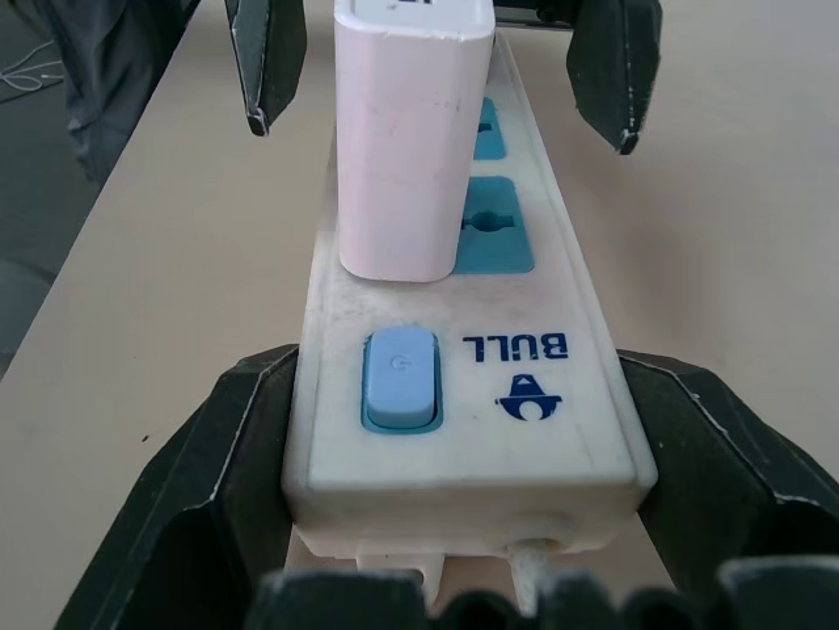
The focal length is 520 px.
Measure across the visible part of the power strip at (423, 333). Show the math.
Actual size ≈ 5.8 cm
Edge pixels: (298, 377), (589, 276)
Size in pixels = sqrt((589 - 298)^2 + (377 - 276)^2) = 308 px
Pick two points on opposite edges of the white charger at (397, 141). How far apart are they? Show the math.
Actual size ≈ 2.2 cm
Edge pixels: (337, 141), (473, 141)
Size in pixels = 473 - 337 = 136 px
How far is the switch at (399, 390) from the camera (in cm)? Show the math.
Actual size ≈ 1.7 cm
Edge pixels: (399, 327), (399, 428)
Size in pixels = 428 - 327 = 101 px
Depth = focal length * actual size / size in pixels = 520 * 1.7 / 101 = 8.8 cm
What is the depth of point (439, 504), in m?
0.075
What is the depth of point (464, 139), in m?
0.082
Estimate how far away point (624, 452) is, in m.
0.076
